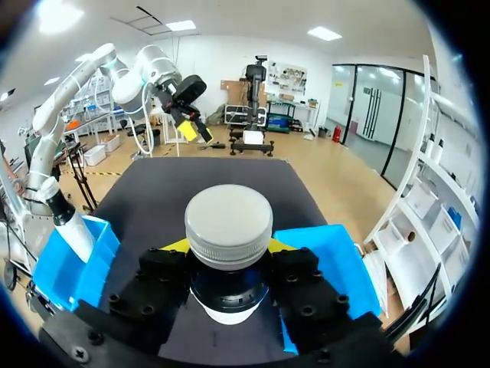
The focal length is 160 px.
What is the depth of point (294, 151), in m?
2.762
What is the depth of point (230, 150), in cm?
257.1
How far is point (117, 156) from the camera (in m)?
2.203
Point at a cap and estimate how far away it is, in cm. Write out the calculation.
Position in the image: (228, 216)
Endpoints: (185, 227), (272, 227)
Size in pixels = 272 − 185 = 87 px
Physical size ≈ 4.3 cm
Depth = focal length × physical size / size in pixels = 160 × 4.3 / 87 = 7.9 cm
